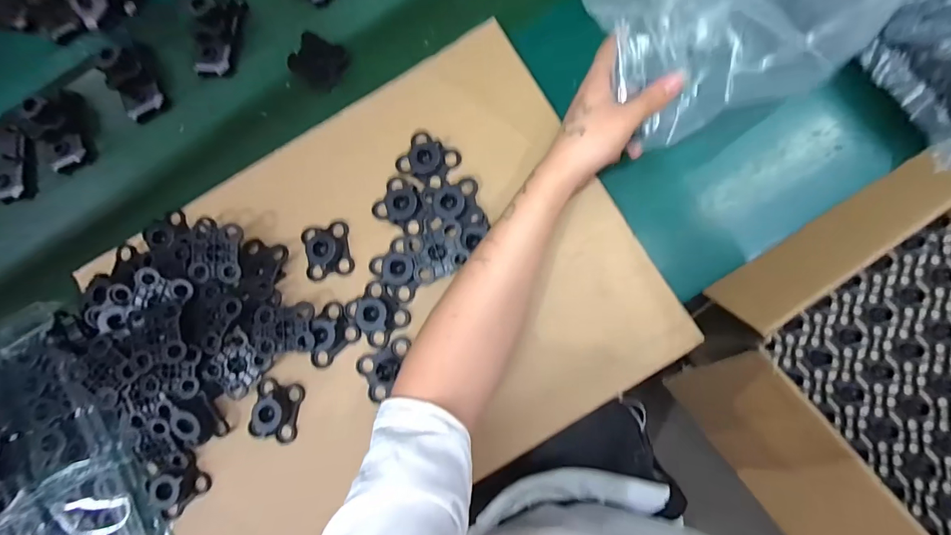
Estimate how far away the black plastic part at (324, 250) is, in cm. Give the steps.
Opposite edges: (312, 226), (321, 281)
Real span ~ 5.7 cm
Span in the image = sqrt((321 - 312)**2 + (281 - 226)**2) = 56 px
Focal length ~ 400 px
Distance = focal length * real span / span in the image = 400 * 5.7 / 56 = 40.7 cm
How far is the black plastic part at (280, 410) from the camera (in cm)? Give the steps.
Opposite edges: (295, 382), (282, 444)
Real span ~ 6.2 cm
Span in the image = sqrt((295 - 282)**2 + (444 - 382)**2) = 63 px
Distance = focal length * real span / span in the image = 400 * 6.2 / 63 = 39.4 cm
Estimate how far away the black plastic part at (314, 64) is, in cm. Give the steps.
Opposite edges: (289, 54), (337, 83)
Real span ~ 6.4 cm
Span in the image = sqrt((337 - 289)**2 + (83 - 54)**2) = 56 px
Distance = focal length * real span / span in the image = 400 * 6.4 / 56 = 45.7 cm
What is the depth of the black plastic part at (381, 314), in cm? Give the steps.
Opposite edges: (356, 335), (399, 294)
Real span ~ 5.9 cm
Span in the image = sqrt((399 - 356)**2 + (335 - 294)**2) = 59 px
Distance = focal length * real span / span in the image = 400 * 5.9 / 59 = 40.0 cm
